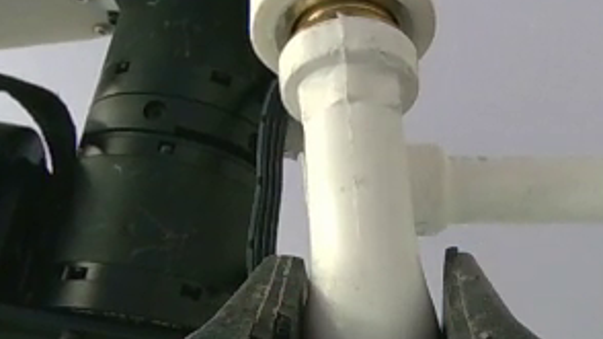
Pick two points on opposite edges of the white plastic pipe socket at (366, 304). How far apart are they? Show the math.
Real span ≈ 1.9 cm
Edges: (309, 306), (432, 302)
Span in the image = √((432 - 309)² + (306 - 302)²) = 123 px
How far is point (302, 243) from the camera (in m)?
0.613
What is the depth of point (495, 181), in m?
0.159
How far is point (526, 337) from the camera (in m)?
0.102
